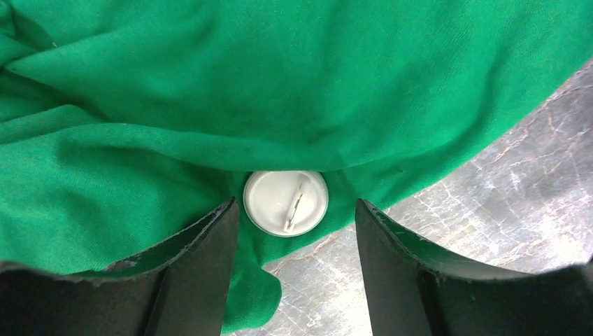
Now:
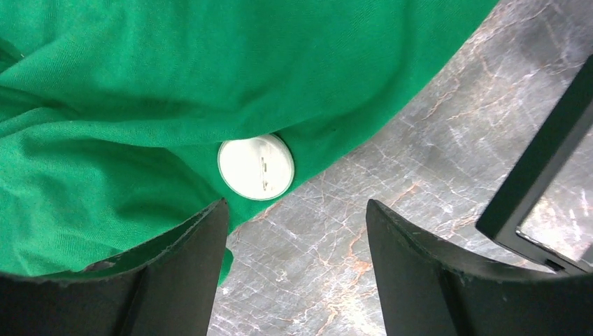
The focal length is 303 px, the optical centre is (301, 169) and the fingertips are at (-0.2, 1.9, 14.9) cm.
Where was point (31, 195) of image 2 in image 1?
[48, 219]
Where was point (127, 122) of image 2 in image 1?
[195, 133]
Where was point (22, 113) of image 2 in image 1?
[44, 109]
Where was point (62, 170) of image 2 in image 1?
[102, 186]
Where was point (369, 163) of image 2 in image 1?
[434, 201]
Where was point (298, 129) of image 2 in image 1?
[364, 168]
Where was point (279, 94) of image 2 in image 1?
[361, 130]
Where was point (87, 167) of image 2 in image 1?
[136, 185]
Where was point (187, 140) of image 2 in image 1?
[261, 165]
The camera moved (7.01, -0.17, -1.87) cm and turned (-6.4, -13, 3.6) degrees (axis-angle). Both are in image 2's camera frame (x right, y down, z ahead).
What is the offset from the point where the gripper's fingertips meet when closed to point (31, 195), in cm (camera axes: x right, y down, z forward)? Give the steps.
Match in image 1: (48, 219)
Lens distortion: small
With the camera's turn undone = (48, 219) rotated by (6.4, 13, -3.6) degrees = (152, 192)
Disparity in x = 152 − 31 = 121 px
Pixels from centre = 152 − 301 = -149 px
Depth = (focal length × move right − pixels from centre × move ahead) ÷ disparity = (303 × 7.01 − (-149) × (-1.87)) ÷ 121 = (2124.03 − 278.63) ÷ 121 = 1845.4 ÷ 121 = 15.3 cm
Right of the camera ≈ -13.8 cm
Down from the camera ≈ 1.4 cm
Offset = (right, down, depth) − fingertips = (-13.8, 1.4, 15.3) − (-0.2, 1.9, 14.9) = (-13.6, -0.5, 0.4) cm
Is that point where the fingertips would close? no
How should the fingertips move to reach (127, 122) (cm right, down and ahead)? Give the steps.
Match in image 1: (195, 133)
Lens distortion: small
With the camera's turn undone = (195, 133) rotated by (6.4, 13, -3.6) degrees = (263, 105)
Disparity in x = 263 − 127 = 136 px
Pixels from centre = 263 − 301 = -38 px
Depth = (focal length × move right − pixels from centre × move ahead) ÷ disparity = (303 × 7.01 − (-38) × (-1.87)) ÷ 136 = (2124.03 − 71.06) ÷ 136 = 2052.97 ÷ 136 = 15.1 cm
Right of the camera = (x − centre x) × depth ÷ focal length = (127 − 301) × 15.1 ÷ 303 = -8.7 cm
Down from the camera = (y − centre y) × depth ÷ focal length = (122 − 169) × 15.1 ÷ 303 = -2.3 cm
Offset = (right, down, depth) − fingertips = (-8.7, -2.3, 15.1) − (-0.2, 1.9, 14.9) = (-8.5, -4.2, 0.2) cm
Is that point where the fingertips would close? no
